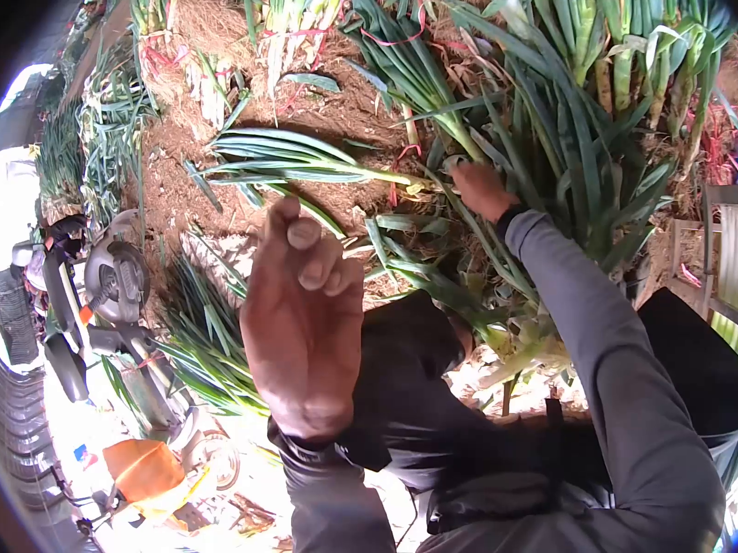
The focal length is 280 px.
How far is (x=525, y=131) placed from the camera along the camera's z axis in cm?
44.3

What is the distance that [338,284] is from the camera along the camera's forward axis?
0.17 m

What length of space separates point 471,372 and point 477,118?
59.7 centimetres

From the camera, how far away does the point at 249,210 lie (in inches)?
30.32

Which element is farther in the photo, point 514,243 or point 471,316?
point 471,316

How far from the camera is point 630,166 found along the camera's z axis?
38.4cm

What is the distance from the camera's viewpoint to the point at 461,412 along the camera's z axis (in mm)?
392

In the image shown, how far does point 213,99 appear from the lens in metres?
0.66

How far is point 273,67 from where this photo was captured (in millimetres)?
571

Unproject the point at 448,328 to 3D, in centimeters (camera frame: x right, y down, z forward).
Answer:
(15.0, 9.9, 51.9)

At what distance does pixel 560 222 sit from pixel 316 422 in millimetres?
486

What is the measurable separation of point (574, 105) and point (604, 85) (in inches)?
5.16

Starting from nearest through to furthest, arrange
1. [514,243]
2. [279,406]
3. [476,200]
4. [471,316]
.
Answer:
[279,406] < [514,243] < [476,200] < [471,316]

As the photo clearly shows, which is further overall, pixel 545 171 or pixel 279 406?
pixel 545 171

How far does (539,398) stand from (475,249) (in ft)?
1.51

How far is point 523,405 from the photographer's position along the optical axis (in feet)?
2.11

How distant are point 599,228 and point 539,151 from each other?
184mm

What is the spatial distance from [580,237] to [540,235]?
0.556 ft

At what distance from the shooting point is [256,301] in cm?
16.2

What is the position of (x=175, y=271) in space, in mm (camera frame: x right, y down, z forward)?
(-802, -27, 972)

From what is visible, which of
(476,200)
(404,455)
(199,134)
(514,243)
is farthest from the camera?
(199,134)

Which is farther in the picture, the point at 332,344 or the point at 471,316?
the point at 471,316

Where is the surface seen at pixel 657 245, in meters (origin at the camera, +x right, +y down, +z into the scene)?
(0.719, -0.088, 0.429)
